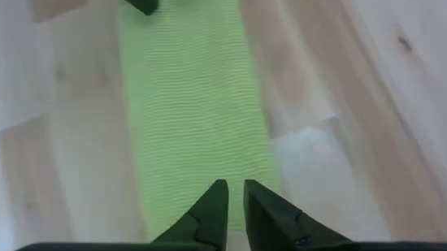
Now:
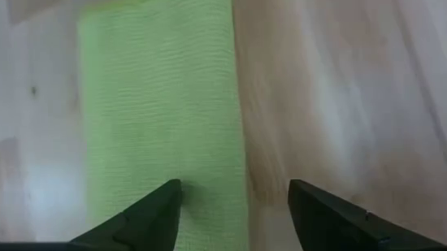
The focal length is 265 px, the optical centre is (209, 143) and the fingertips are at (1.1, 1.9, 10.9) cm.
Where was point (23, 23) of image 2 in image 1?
[49, 21]
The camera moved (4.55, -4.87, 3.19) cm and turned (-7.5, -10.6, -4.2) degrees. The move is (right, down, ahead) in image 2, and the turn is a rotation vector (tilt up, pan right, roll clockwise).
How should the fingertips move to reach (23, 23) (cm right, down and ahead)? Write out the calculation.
Same point in image 1: (49, 21)
Lens distortion: small
Corrected for the turn = (49, 21) rotated by (7.5, 10.6, 4.2) degrees = (111, -21)
Shift in x = 111 - 23 = 88 px
Pixels from centre = 111 - 209 = -98 px
Depth = (focal length * move right - pixels from centre * move ahead) / shift = (265 * 4.55 - (-98) * 3.19) / 88 = (1205.75 - (-312.62)) / 88 = 1518.37 / 88 = 17.3 cm
Right of the camera ~ -12.3 cm
Down from the camera ~ -7.9 cm
From the fingertips = (right, down, depth) - fingertips = (-12.3, -7.9, 17.3) - (1.1, 1.9, 10.9) = (-13.4, -9.8, 6.4) cm
Between the fingers? no
